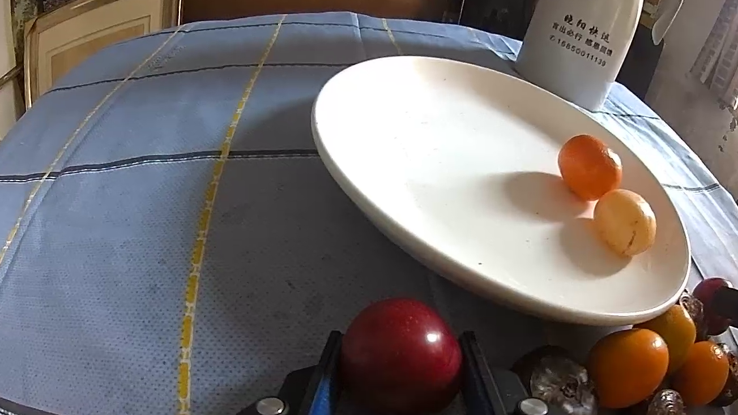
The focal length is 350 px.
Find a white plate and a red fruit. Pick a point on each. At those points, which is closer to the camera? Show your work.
White plate: pixel (434, 155), depth ≈ 21.4 cm
Red fruit: pixel (399, 376), depth ≈ 9.5 cm
Compare the depths: 9.5 < 21.4
Closer: red fruit
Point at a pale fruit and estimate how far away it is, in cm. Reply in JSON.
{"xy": [625, 222], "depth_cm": 17.2}
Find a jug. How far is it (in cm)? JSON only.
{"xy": [586, 13], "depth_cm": 29.7}
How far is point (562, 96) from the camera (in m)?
0.38
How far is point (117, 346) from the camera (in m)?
0.11
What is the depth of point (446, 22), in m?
0.98
